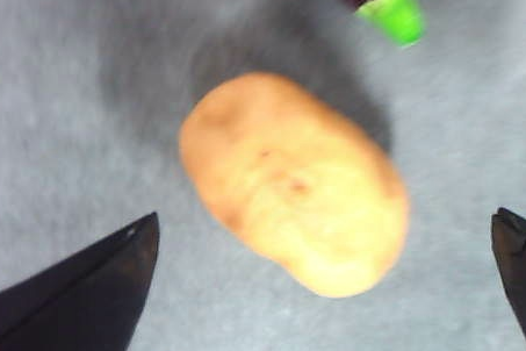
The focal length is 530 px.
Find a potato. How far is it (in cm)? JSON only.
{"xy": [283, 170], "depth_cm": 17.8}
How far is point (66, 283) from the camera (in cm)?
9.4
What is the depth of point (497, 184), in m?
0.254
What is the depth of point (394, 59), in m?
0.237
